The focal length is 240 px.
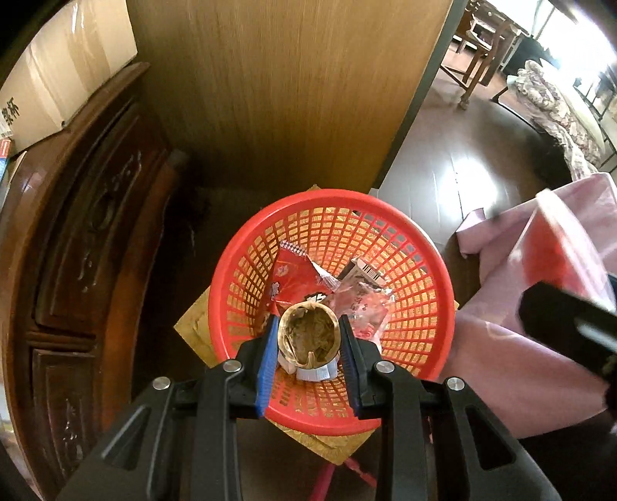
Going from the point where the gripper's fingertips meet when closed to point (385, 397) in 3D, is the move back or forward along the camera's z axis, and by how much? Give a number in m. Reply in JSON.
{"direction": "back", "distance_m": 0.065}

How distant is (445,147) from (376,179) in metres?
0.54

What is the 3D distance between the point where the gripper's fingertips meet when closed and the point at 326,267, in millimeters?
175

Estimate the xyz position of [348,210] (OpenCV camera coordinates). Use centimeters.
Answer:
(3.8, -5.1, 22.6)

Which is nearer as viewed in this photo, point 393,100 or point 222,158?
point 393,100

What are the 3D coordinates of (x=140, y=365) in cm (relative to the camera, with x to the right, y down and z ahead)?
(-42.4, 25.9, 44.2)

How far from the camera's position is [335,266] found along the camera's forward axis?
0.973ft

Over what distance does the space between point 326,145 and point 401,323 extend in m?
0.34

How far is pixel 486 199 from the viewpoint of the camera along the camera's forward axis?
0.67 metres

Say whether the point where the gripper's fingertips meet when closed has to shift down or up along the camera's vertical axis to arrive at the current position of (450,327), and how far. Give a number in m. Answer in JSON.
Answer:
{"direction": "down", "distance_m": 0.023}

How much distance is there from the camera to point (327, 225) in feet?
0.81

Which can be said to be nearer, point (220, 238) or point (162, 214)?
point (162, 214)

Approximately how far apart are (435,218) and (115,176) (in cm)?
75.2

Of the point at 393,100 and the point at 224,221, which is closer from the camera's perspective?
the point at 393,100

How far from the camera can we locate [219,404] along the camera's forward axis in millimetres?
57

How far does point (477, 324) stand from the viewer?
323mm

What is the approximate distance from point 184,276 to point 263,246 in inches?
15.68

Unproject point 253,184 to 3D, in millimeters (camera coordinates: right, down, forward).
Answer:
(-138, -194, 555)

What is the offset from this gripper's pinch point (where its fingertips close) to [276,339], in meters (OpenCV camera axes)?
(-0.015, 0.001, -0.025)

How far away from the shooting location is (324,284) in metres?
0.25

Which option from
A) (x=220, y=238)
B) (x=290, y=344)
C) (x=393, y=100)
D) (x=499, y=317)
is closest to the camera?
(x=290, y=344)

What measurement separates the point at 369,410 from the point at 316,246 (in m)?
0.23

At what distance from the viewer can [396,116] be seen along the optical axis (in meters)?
0.31

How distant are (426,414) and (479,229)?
2.097 ft

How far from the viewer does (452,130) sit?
78.6 cm

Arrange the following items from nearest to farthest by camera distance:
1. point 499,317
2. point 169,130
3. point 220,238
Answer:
1. point 499,317
2. point 169,130
3. point 220,238

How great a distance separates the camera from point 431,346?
185mm
